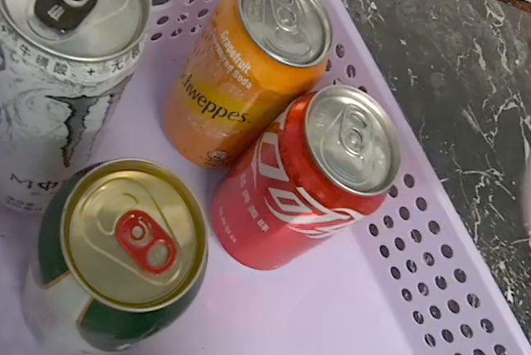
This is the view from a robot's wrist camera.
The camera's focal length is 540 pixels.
### Shifting my gaze from the orange can at (259, 55) to the green can at (119, 265) in this shot, do my eyes move right or left?
left

### Looking from the camera, where would a wedge on the green can at (119, 265) stop it from drifting sideways into the red can at (314, 177), left or right?
right

### After turning the picture upside down, would the orange can at (259, 55) end up nearer the top edge than the green can at (119, 265)?
no

